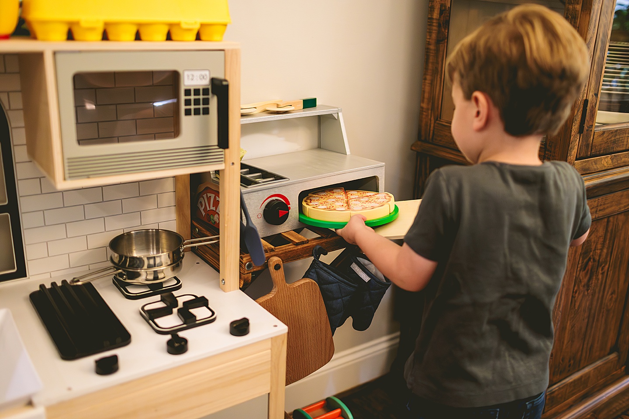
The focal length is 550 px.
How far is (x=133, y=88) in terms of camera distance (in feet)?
4.39

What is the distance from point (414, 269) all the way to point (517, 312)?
0.22 m

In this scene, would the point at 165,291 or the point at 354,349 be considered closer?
the point at 165,291

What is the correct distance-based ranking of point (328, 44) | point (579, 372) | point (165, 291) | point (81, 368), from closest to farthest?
1. point (81, 368)
2. point (165, 291)
3. point (328, 44)
4. point (579, 372)

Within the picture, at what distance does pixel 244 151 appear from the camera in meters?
1.48

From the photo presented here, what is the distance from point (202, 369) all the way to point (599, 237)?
153cm

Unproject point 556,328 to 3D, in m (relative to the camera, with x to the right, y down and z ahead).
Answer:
(0.87, 0.43, 1.99)

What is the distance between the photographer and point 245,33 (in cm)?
164

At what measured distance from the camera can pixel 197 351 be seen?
1.13m

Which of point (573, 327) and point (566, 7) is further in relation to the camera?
point (573, 327)

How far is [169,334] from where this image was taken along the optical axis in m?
1.18

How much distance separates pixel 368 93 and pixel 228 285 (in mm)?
958

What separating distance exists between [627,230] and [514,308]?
129 centimetres

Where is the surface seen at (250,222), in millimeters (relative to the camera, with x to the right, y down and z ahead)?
(-152, 32, 1329)

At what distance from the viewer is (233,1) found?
1591 millimetres

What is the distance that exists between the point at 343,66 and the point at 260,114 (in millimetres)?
416

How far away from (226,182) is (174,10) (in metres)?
0.38

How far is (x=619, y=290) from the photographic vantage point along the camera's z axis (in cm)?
221

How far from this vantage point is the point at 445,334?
1.10 metres

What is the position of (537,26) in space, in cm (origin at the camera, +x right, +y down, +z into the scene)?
(37, -30, 92)

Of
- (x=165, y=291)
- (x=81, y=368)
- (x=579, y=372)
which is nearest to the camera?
(x=81, y=368)

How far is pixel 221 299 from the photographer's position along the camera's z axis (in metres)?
1.35

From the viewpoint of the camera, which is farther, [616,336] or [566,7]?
[616,336]
